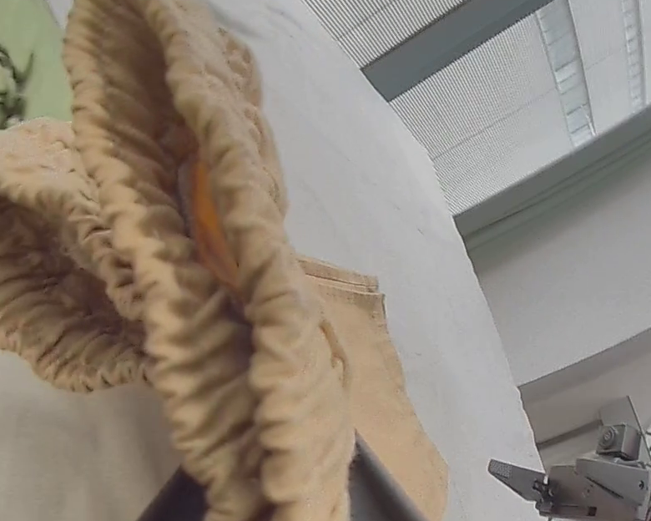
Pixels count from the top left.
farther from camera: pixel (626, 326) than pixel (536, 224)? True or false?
false

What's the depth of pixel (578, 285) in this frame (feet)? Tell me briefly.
Along the camera's viewing axis, pixel (578, 285) is 6 ft out.

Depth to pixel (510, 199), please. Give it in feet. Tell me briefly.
In camera coordinates, pixel (510, 199) has a depth of 7 ft.

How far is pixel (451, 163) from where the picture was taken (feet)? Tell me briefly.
Pixel (451, 163) appears at a camera distance of 6 ft.

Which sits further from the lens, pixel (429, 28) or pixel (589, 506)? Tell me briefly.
For pixel (589, 506) versus pixel (429, 28), the deeper object is pixel (429, 28).

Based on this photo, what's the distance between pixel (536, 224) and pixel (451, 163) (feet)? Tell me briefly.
Between pixel (536, 224) and pixel (451, 163), the distance is 2 ft.

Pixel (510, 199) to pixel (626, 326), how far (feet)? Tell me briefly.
The real-world distance between pixel (510, 199) and pixel (626, 326) is approximately 3 ft.

